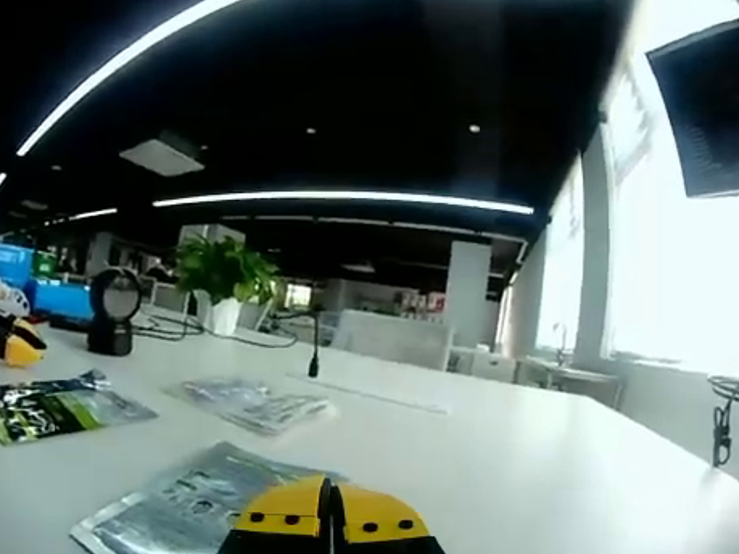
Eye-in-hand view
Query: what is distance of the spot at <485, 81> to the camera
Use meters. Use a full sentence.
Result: The range from the camera to the spot at <485, 81> is 2.278 meters.
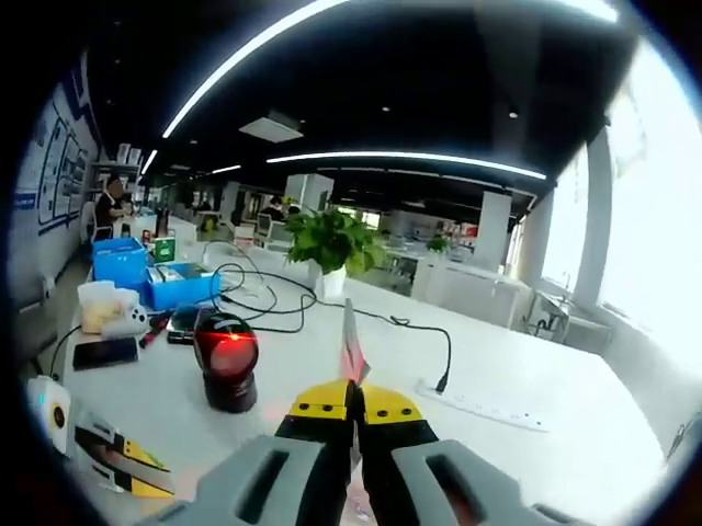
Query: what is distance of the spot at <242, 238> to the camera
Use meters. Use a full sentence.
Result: The range from the camera to the spot at <242, 238> is 1.148 meters.
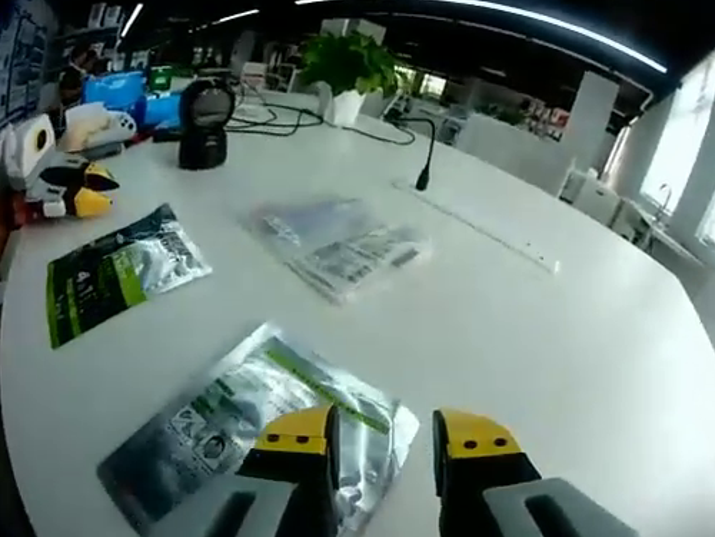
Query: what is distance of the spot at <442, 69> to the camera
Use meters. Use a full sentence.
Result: The range from the camera to the spot at <442, 69> is 4.228 meters.
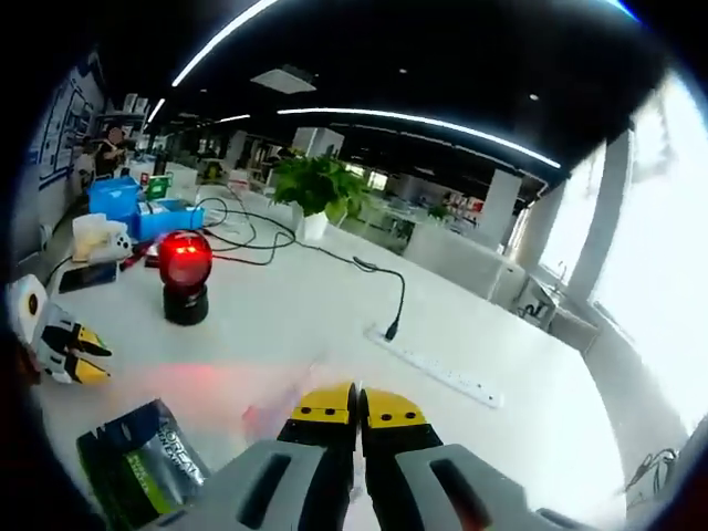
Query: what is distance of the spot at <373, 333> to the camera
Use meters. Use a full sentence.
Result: The range from the camera to the spot at <373, 333> is 0.431 meters.
